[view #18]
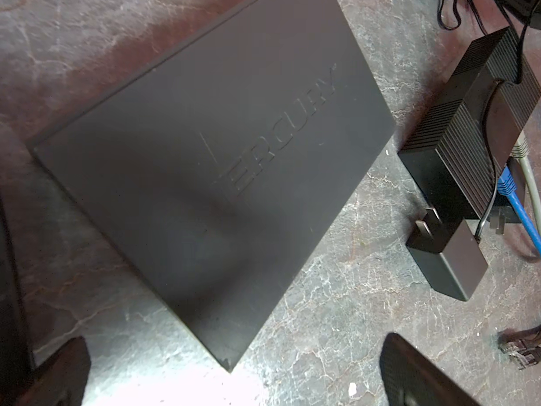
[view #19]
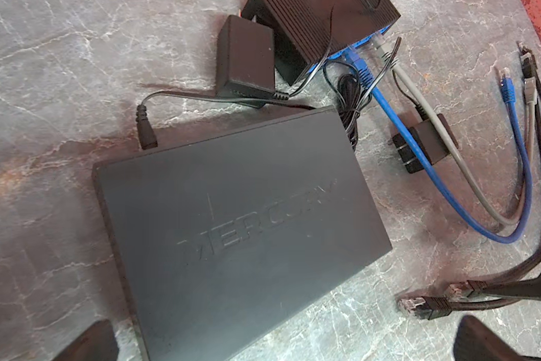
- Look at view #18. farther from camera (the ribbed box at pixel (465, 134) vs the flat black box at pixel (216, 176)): the ribbed box
